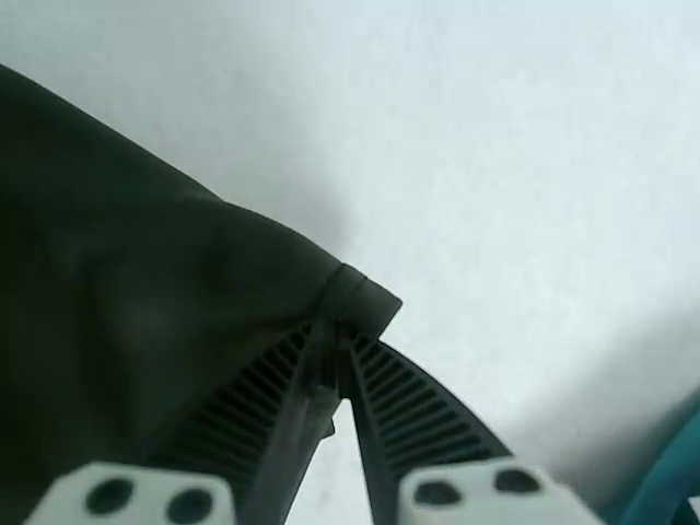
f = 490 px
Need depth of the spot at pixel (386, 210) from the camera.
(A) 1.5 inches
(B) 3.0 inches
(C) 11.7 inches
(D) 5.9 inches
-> D
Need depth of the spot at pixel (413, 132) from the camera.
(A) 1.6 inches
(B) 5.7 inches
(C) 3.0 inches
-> B
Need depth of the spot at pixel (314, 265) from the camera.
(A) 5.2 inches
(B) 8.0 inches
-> A
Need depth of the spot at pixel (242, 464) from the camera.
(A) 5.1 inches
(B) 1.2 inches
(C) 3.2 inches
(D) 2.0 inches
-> C
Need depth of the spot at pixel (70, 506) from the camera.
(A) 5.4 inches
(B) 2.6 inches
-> B
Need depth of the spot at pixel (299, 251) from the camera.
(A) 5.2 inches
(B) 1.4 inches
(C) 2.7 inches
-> A
